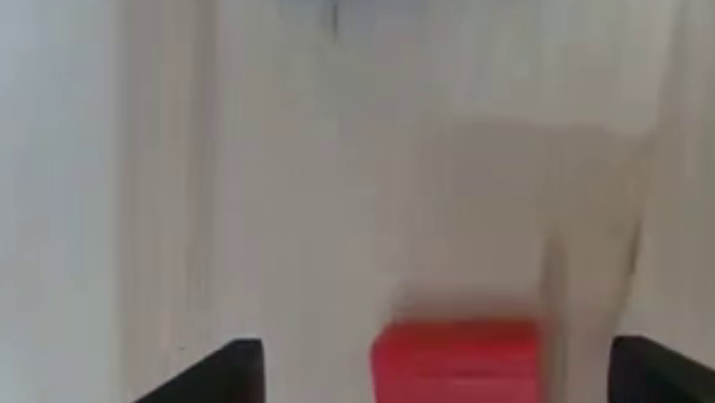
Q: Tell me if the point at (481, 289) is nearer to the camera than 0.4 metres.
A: Yes
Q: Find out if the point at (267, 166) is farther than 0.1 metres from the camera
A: Yes
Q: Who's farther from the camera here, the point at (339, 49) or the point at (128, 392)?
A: point at (128, 392)
